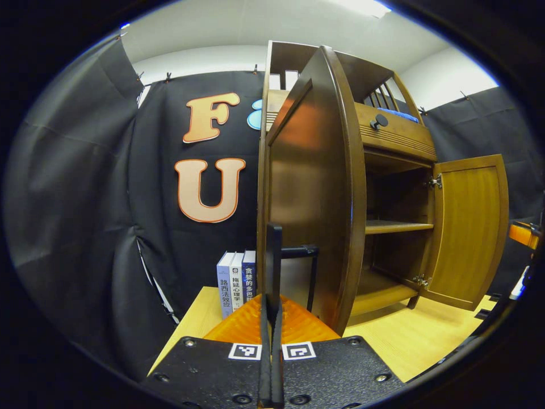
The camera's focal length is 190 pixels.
What's the camera's distance to pixel (235, 178)? Round it. Use a full sentence.
=> The z-distance from the camera to pixel (235, 178) is 74 cm.
Which is nearer to us in this shot, pixel (247, 93) or pixel (225, 279)? Use a full sentence.
=> Depth-wise, of pixel (247, 93) and pixel (225, 279), the nearer is pixel (225, 279).
What depth does the camera see pixel (191, 161) at? Round it. Use a full sentence.
=> The image puts pixel (191, 161) at a depth of 73 cm.
Which one is closer up, pixel (120, 176) or pixel (231, 91)? Use a full sentence.
=> Between pixel (120, 176) and pixel (231, 91), the one closer to the camera is pixel (120, 176).
If you measured straight from pixel (225, 279) to pixel (231, 91) with a ruler, what would you get? Round it. Use a full sentence.
=> A straight line from pixel (225, 279) to pixel (231, 91) would be 96 cm long.
So how far away from us is pixel (235, 191) in this picture? Round it. Use a full sentence.
=> By my estimate, pixel (235, 191) is 75 cm from the camera.
How far apart are pixel (235, 191) and pixel (235, 178) in real space, point to point? Round it. Use a full sentence.
=> Pixel (235, 191) and pixel (235, 178) sit about 6 cm from each other.
